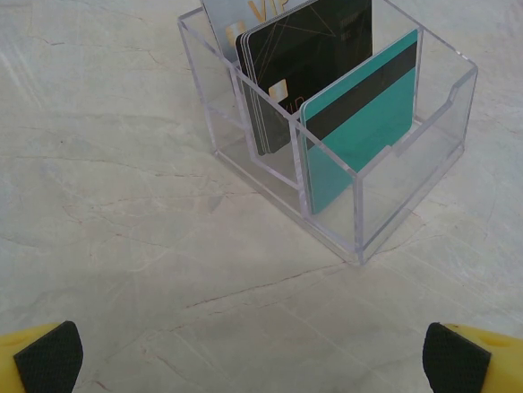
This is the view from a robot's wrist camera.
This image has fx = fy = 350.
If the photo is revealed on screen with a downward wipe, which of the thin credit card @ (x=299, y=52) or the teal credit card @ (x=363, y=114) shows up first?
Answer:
the thin credit card
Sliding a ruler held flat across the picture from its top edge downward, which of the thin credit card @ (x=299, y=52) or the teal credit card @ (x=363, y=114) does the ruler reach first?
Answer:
the thin credit card
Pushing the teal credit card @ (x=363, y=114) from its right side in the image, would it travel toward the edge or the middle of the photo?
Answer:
the middle
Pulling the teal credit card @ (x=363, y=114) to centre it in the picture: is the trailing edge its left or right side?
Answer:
right
